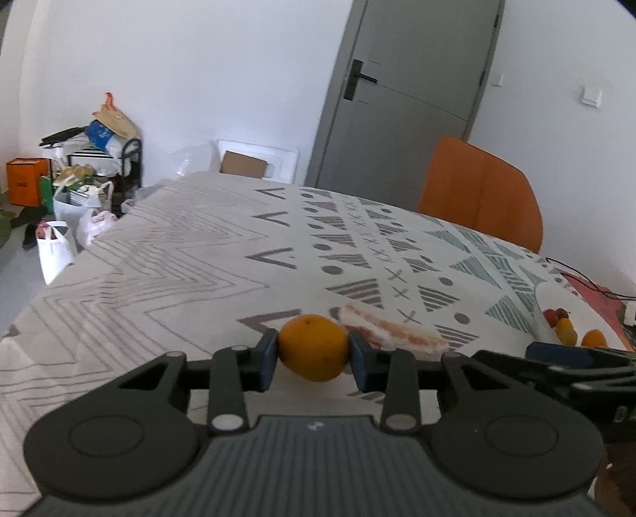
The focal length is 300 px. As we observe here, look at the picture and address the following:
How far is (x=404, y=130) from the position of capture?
4.846 feet

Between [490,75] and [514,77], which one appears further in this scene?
[490,75]

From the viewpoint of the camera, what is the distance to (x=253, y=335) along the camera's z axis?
0.582 feet

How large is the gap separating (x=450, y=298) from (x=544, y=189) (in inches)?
43.43

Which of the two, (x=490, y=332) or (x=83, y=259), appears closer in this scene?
(x=83, y=259)

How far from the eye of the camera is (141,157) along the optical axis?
1429mm

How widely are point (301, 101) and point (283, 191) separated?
4.033 ft

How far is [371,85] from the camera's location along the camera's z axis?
1.33 meters

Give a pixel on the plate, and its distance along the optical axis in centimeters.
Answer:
(556, 294), 28.9 centimeters

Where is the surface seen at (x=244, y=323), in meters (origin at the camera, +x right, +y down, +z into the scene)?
(-0.046, 0.037, 0.185)

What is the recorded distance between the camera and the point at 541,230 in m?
0.70

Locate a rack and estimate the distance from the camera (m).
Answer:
[79, 183], 1.141 m

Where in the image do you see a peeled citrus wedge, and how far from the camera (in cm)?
(393, 336), 18.5 cm

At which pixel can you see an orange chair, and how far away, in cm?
[481,195], 73.4 cm

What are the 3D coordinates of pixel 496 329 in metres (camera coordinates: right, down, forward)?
(0.178, 0.063, 0.248)

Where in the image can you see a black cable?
(598, 288)

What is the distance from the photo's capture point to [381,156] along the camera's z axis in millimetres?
1553

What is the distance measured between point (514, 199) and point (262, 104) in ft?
4.14

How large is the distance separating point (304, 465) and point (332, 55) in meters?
1.64

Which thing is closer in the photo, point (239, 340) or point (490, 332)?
point (239, 340)

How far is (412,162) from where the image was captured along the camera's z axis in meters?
1.58

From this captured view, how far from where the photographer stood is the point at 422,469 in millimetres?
43
